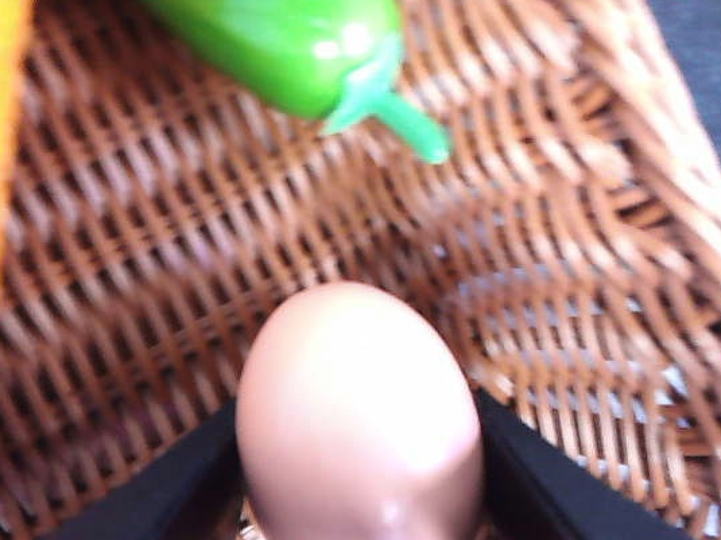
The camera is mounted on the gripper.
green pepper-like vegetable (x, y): (278, 16)
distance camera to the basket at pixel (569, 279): 0.123m
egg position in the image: (360, 439)
